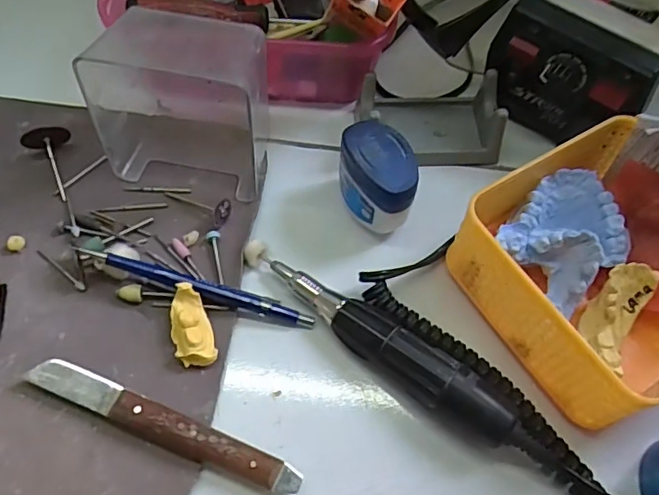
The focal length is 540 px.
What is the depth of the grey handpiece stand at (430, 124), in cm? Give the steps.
Edge pixels: (354, 118), (508, 114)
Actual size ≈ 10.5 cm
Size in the image = √((508 − 354)² + (118 − 114)²) = 154 px
Distance = focal length × actual size / size in the image = 540 × 10.5 / 154 = 36.8 cm
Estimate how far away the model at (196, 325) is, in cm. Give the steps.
Edge pixels: (181, 282), (199, 366)
Actual size ≈ 4.8 cm
Size in the image = √((199 − 181)² + (366 − 282)²) = 86 px
Distance = focal length × actual size / size in the image = 540 × 4.8 / 86 = 30.1 cm
